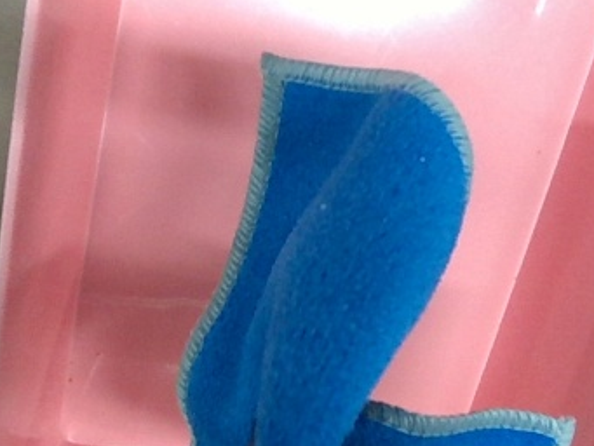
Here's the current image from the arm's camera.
Question: How far away does the cloth @ (344, 290) sit from the point where this was shot? Roughly is fine. Write numbers in words.
Answer: Twelve centimetres

